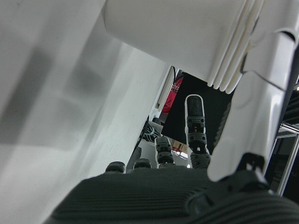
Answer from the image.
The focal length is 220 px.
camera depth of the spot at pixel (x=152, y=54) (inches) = 7.8
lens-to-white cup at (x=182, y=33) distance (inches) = 6.4
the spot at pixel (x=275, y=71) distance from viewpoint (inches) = 3.1
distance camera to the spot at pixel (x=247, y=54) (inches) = 3.4
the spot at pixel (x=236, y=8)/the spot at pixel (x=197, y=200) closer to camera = spot at pixel (x=197, y=200)
